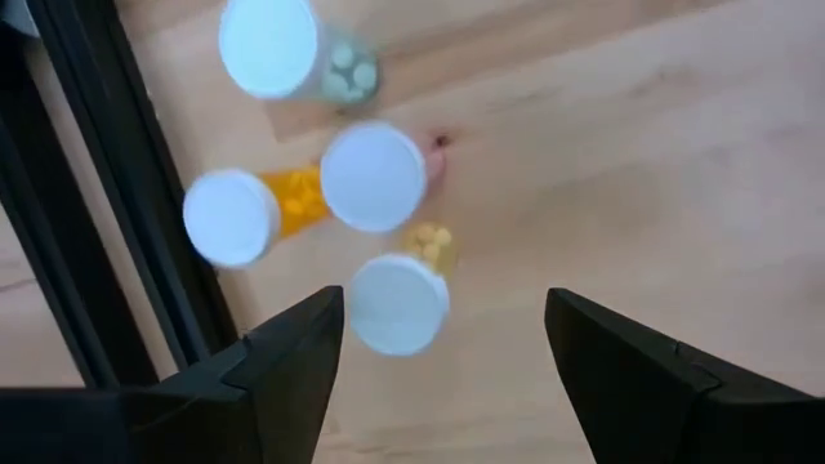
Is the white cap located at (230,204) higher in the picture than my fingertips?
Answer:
Yes.
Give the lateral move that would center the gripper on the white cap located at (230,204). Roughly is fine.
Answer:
Looks like 6 centimetres left.
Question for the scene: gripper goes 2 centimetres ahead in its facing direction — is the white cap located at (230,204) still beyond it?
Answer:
No
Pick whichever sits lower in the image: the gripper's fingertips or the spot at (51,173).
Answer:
In the image, the gripper's fingertips appear lower than the spot at (51,173).
